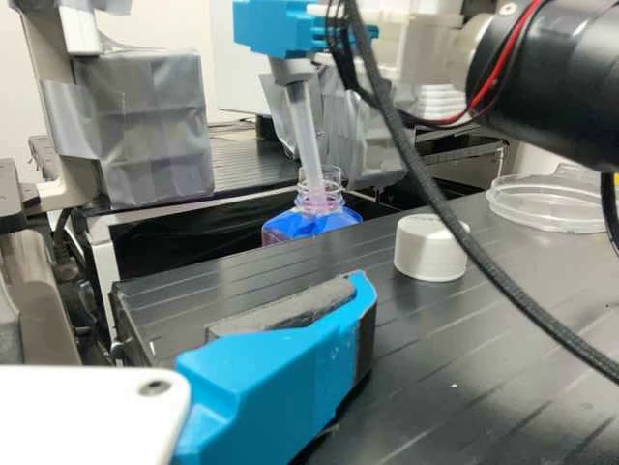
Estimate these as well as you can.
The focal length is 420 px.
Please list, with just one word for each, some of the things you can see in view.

Bottle, cap, cable, gripper, table, lid, tape

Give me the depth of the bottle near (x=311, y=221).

The camera is 31.5cm from the bottle near (x=311, y=221).

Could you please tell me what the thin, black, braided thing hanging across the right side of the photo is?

It is a cable with a braided black covering.

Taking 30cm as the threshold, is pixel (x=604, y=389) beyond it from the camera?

no

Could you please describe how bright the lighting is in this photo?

Bright and fairly even

